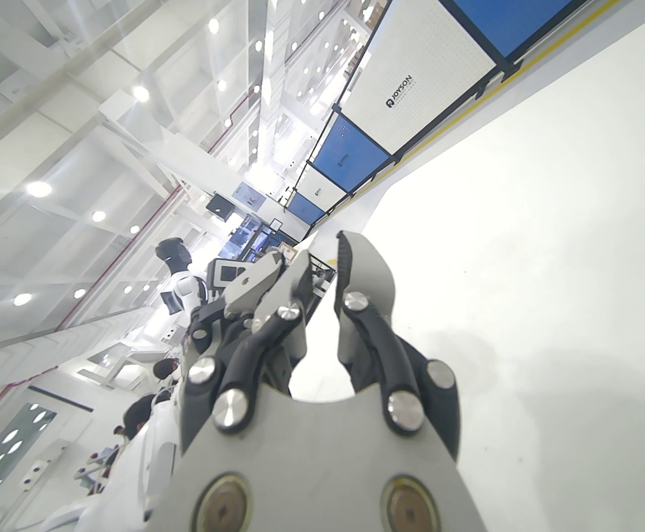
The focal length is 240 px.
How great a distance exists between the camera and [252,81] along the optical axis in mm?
6806

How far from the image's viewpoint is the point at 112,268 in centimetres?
603.1

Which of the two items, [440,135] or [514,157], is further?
[440,135]

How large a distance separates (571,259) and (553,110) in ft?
0.724

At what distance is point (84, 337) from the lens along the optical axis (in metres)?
6.156

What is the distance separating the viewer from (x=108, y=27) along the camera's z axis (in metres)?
4.222

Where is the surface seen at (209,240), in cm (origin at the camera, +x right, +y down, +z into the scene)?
(-360.2, -38.9, 693.3)

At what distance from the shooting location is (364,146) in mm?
3000

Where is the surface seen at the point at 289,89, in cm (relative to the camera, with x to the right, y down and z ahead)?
(-112.2, -493.3, 679.7)

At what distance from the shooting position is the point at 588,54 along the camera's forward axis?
3.858 ft

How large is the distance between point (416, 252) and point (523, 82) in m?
2.011

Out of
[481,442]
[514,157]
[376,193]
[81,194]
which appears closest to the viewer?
[481,442]

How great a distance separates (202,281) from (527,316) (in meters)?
1.604

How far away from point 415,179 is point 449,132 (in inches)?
78.79

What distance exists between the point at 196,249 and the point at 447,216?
7.757 m

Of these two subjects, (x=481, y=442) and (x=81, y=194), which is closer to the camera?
(x=481, y=442)

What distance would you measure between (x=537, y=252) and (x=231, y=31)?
7.956 metres

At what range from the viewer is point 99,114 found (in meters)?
4.295

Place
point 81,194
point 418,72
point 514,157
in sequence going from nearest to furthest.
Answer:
point 514,157 → point 418,72 → point 81,194

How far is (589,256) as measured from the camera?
16.9cm

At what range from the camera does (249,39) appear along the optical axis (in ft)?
19.395

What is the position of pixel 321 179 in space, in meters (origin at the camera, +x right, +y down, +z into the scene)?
(-0.077, -1.312, 4.016)

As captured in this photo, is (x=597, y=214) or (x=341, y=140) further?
(x=341, y=140)
